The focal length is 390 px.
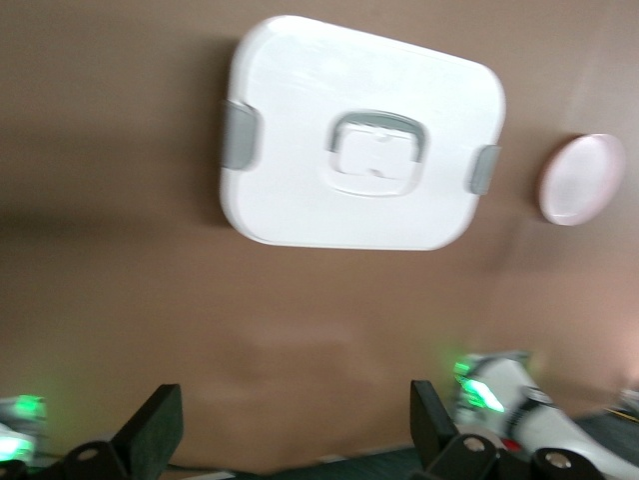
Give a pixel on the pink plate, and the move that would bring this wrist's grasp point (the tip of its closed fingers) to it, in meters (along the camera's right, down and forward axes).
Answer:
(581, 180), offset (0.536, -0.192, 0.615)

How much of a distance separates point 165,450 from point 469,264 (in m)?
0.74

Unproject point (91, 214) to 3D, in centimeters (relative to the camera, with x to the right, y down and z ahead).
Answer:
(-31.6, -4.1, 52.4)

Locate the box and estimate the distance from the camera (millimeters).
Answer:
[363, 135], 438 millimeters

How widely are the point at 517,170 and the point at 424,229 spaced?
1.091 feet

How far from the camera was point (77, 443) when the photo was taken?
2.188 feet

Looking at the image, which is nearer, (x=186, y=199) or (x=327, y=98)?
(x=327, y=98)

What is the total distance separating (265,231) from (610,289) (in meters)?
0.98

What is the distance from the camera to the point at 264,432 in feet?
2.63

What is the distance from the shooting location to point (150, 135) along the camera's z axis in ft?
1.66

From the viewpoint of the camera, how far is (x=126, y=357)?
0.63m

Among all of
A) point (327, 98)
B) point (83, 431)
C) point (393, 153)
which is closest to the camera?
point (327, 98)

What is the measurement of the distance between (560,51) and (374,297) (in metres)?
0.53

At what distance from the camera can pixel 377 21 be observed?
0.54m

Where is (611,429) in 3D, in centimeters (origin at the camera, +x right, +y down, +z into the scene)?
(93.8, 60.0, 124.7)

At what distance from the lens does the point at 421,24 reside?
21.91 inches

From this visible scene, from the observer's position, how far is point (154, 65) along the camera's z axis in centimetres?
47.6

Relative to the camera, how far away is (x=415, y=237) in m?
0.52

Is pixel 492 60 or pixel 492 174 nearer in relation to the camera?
pixel 492 60
